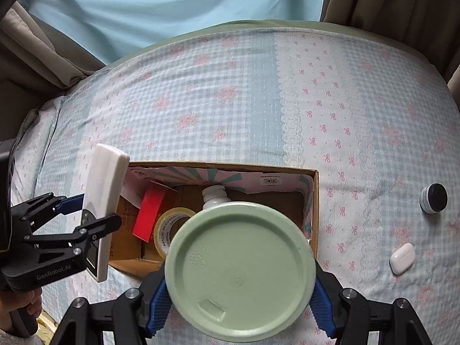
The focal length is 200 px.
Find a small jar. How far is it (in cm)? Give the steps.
Position in the image: (215, 195)
Edges: (203, 199), (226, 192)
Size in pixels = √((226 − 203)² + (199 − 192)²) = 24 px
Physical size ≈ 3.5 cm
Distance = focal length × physical size / size in pixels = 200 × 3.5 / 24 = 29.2 cm
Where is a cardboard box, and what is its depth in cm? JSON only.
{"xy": [288, 203], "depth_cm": 29.0}
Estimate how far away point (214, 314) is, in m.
0.084
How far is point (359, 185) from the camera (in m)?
0.276
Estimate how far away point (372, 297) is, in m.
0.241
